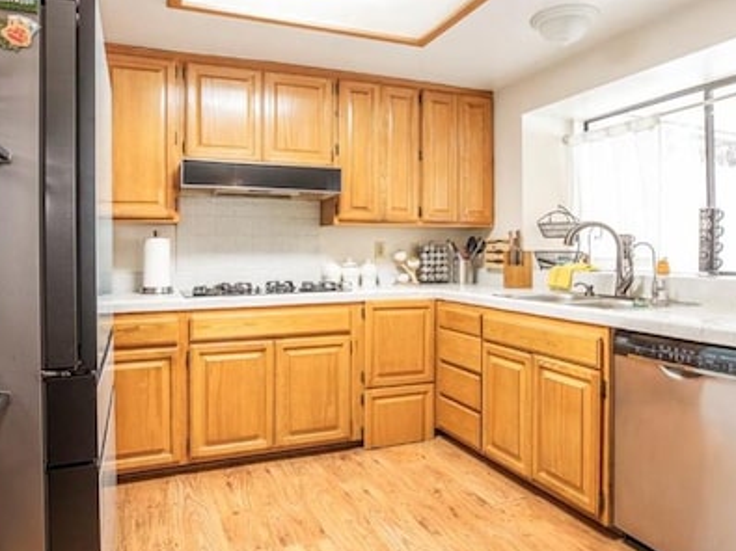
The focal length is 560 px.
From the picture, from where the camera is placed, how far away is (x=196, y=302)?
2.82 metres

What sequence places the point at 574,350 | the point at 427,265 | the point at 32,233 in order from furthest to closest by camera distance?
the point at 427,265 > the point at 574,350 > the point at 32,233

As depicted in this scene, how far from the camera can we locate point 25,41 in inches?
46.2

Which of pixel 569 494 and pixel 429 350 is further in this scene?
pixel 429 350

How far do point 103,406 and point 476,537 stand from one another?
148 centimetres

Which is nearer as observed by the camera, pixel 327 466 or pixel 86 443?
pixel 86 443

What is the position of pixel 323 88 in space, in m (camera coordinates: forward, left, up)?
(3.37, 0.27, 1.15)

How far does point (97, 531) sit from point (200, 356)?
1.54m

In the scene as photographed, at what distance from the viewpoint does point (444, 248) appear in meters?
3.95

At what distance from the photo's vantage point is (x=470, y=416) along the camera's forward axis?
3049 mm

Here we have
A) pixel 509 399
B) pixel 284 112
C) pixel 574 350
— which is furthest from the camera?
pixel 284 112

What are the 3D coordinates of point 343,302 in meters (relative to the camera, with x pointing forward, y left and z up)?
(3.12, 0.13, -0.14)

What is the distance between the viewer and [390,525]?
7.60 feet

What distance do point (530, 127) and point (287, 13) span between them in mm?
1754

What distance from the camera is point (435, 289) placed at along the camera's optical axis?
11.2ft

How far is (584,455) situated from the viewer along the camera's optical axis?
2.28 m

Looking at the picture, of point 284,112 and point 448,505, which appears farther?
point 284,112

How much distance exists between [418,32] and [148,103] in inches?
58.9

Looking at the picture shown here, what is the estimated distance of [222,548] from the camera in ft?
7.11

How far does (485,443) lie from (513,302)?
2.56ft

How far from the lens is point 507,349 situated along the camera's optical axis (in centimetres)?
273

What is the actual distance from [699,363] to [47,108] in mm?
1987

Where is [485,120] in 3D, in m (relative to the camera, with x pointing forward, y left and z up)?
(3.81, -0.81, 1.08)
